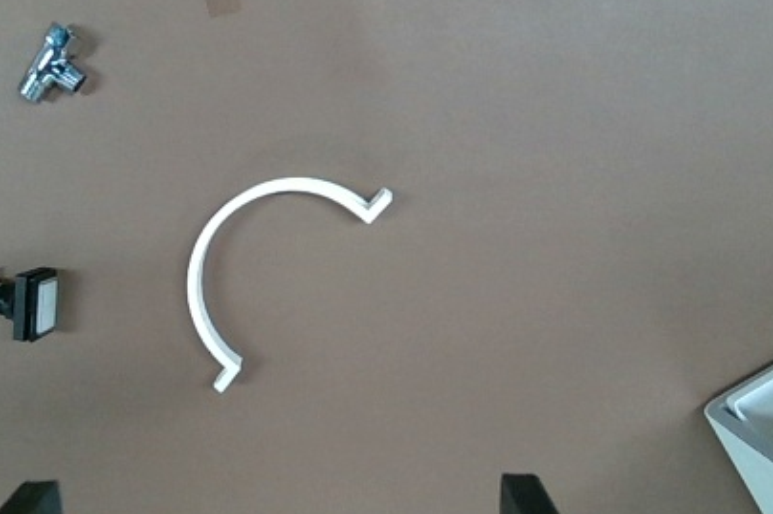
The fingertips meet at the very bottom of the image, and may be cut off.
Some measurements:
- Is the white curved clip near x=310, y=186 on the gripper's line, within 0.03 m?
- no
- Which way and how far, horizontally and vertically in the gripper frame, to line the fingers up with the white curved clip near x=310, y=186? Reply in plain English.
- The in-plane displacement from the gripper axis to the white curved clip near x=310, y=186 amounts to 0.005 m to the left and 0.048 m up.
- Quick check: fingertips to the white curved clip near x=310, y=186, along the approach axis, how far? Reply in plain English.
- Along the tool axis, the white curved clip near x=310, y=186 sits beyond the tool tip by 0.395 m.
